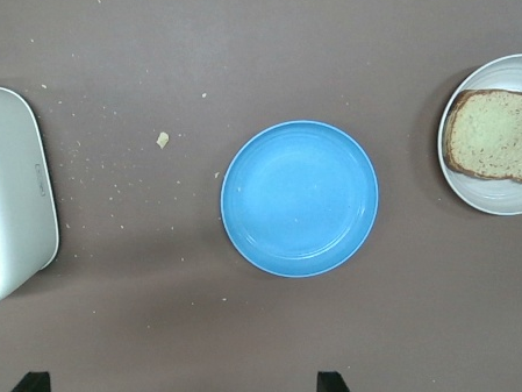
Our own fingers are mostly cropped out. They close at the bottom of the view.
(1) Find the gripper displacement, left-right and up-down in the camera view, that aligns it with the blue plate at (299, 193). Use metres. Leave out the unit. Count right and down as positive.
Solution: (0.119, -0.048)
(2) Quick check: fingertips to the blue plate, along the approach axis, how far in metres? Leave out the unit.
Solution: 0.420
